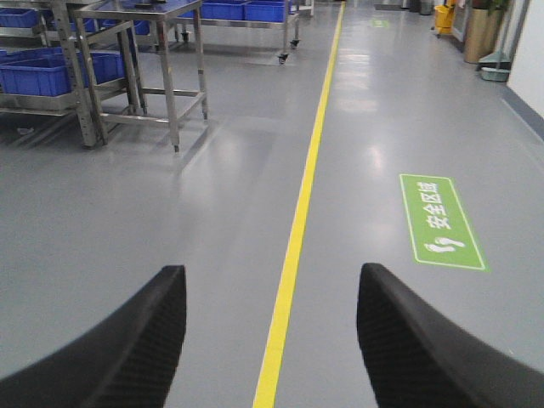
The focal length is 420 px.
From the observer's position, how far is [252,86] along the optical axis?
3.75 meters

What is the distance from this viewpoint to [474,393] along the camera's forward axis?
0.204ft

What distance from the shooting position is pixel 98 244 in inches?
69.87

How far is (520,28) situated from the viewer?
3.82m

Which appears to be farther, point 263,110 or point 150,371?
point 263,110

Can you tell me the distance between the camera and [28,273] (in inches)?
63.41

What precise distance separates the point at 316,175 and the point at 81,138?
1.54m

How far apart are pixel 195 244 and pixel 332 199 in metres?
0.75

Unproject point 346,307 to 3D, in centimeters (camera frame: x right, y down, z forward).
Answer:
(26.4, 41.9, 150.2)

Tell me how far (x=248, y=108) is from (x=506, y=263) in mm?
2120

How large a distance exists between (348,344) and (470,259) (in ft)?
2.37

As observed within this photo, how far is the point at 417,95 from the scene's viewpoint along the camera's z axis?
360.4 centimetres

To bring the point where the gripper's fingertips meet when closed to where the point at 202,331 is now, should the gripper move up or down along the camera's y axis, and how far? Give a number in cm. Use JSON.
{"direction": "down", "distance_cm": 43.9}

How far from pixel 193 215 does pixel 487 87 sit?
317.2 cm

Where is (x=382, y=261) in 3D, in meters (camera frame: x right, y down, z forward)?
(0.449, 0.293, 1.721)

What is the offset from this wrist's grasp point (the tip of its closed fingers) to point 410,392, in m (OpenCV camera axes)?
(0.028, 0.010, -0.036)

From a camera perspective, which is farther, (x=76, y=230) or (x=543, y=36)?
(x=543, y=36)

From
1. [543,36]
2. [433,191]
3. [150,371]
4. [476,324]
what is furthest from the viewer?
[543,36]

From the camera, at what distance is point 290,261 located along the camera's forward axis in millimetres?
1707

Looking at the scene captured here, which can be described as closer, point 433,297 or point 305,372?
point 305,372

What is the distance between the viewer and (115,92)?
295.0 centimetres

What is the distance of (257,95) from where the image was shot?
11.636 feet

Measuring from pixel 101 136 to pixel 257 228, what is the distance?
1.33 meters

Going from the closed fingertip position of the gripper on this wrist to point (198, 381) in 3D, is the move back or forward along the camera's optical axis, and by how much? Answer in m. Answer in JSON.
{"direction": "forward", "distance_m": 1.119}

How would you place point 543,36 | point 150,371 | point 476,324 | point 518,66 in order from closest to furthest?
point 150,371 → point 476,324 → point 543,36 → point 518,66

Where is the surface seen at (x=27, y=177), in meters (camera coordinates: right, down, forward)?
(-1.309, -0.068, 2.265)

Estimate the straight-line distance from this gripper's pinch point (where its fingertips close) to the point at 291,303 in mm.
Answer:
1440
